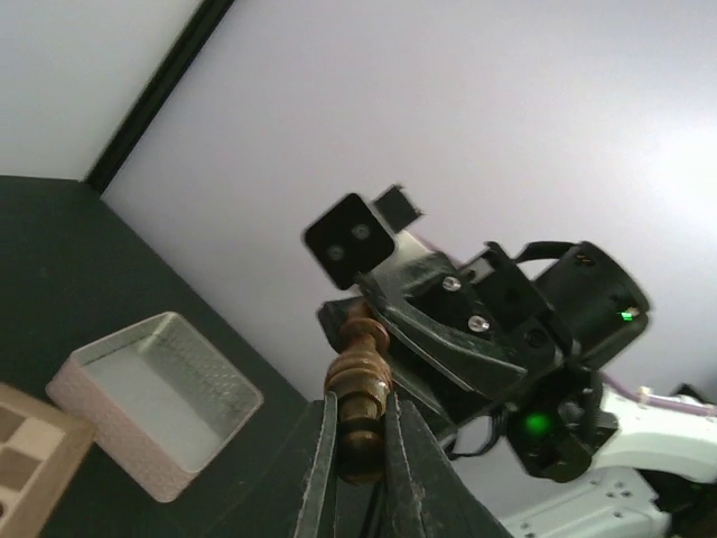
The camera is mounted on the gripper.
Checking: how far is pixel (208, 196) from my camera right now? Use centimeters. 78 centimeters
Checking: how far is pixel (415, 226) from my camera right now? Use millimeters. 718 millimeters
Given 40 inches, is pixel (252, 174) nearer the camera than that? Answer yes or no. yes
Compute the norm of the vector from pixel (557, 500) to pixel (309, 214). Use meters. 0.53 meters
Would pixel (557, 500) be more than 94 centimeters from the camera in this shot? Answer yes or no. no
